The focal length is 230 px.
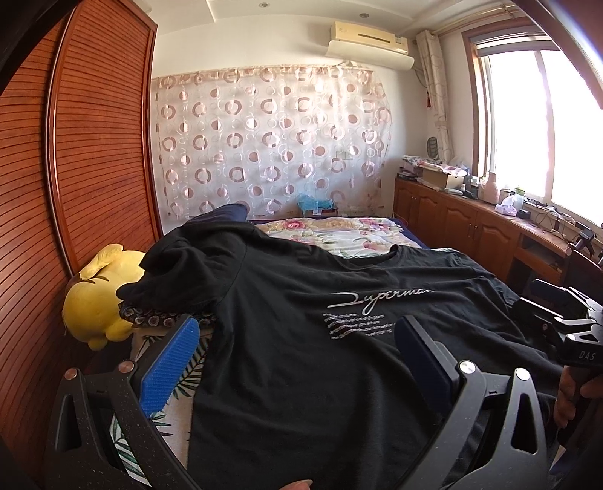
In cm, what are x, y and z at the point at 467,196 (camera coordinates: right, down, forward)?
(133.5, -44.1, 140.5)

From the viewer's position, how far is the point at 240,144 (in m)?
1.809

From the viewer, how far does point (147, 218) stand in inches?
40.34

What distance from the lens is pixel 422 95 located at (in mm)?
1783

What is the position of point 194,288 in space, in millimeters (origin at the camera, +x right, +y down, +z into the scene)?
(-117, 41, 248)

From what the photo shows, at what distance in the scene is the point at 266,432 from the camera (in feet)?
0.523

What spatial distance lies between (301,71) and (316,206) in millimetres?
1275

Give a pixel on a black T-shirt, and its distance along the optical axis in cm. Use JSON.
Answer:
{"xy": [302, 339], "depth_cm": 27.0}

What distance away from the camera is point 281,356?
0.803 feet

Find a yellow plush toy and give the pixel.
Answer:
(94, 305)

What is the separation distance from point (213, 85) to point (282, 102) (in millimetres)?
644

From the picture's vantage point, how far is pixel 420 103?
1.819 metres

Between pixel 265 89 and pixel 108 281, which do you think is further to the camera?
pixel 265 89

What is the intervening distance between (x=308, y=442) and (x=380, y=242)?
3.914 feet

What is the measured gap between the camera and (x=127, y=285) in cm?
25.9

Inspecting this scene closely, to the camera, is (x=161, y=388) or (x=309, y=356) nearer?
(x=161, y=388)

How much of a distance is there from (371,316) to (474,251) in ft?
4.671

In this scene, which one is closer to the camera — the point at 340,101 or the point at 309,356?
the point at 309,356

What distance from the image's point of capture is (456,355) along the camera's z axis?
222 millimetres
